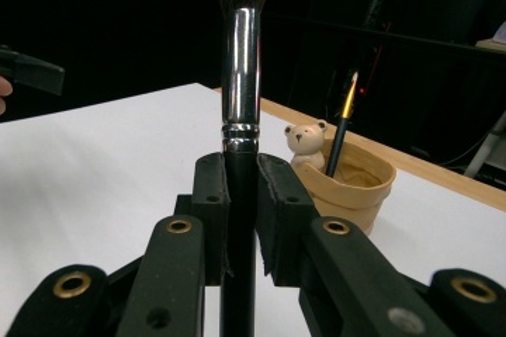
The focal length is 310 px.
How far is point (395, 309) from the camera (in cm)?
4.7
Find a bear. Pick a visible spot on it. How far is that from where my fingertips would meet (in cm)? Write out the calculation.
Where the fingertips would meet: at (237, 186), depth ≈ 11.2 cm
Bear: at (305, 135), depth ≈ 22.8 cm
Ahead = object depth - fingertip depth = 22.8 - 11.2 = 11.6 cm
Right of the fingertips ≈ 6.0 cm
Down from the fingertips ≈ -3.1 cm
Straight-line distance = √(ahead² + right² + down²) = √(11.6² + 6.0² + (-3.1)²) = 13.4 cm
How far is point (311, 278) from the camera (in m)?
0.07
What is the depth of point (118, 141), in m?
0.41
